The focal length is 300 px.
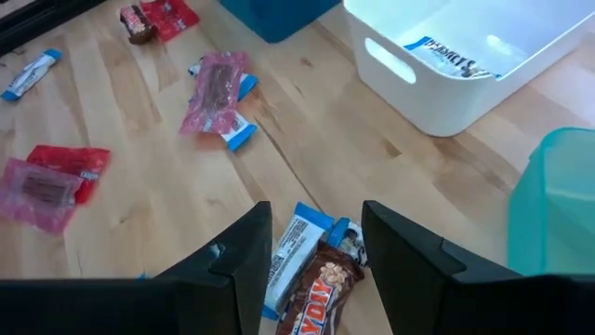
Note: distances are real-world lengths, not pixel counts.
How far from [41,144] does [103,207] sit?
0.495 feet

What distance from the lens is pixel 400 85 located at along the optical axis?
0.833 feet

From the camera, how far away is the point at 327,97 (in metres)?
0.309

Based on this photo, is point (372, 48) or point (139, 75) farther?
point (139, 75)

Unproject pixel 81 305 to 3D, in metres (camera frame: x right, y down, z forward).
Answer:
(-0.024, 0.016, 0.034)

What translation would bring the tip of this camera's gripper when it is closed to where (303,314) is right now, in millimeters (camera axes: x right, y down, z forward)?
(-6, 78, 88)

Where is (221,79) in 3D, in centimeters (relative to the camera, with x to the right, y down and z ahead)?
(-8.2, -9.5, 33.3)

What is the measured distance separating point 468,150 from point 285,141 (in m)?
0.160

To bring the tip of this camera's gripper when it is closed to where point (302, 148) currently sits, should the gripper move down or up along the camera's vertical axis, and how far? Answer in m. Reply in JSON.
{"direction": "up", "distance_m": 0.035}

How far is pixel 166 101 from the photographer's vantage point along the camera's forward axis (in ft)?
1.165

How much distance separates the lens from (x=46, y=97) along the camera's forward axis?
0.411 metres

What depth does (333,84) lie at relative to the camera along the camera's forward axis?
31.6 centimetres

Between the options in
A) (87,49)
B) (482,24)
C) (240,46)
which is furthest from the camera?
(87,49)

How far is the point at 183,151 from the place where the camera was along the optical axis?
1.029 feet

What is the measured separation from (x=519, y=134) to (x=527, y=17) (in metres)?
0.138

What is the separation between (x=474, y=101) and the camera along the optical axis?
0.713 ft

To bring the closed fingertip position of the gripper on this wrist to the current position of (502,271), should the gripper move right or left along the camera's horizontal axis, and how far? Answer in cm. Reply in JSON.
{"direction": "right", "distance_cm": 3.2}

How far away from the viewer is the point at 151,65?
395 mm

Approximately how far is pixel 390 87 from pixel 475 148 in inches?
3.49

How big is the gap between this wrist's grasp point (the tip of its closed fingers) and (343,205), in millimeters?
146

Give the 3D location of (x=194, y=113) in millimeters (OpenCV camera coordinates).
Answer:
(-106, -54, 314)

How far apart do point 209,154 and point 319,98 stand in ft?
0.412

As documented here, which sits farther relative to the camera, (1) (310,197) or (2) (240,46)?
(2) (240,46)

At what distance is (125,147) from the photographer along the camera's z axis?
334 mm

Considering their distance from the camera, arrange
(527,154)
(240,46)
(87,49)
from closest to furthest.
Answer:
(527,154) < (240,46) < (87,49)

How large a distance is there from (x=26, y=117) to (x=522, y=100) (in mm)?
573
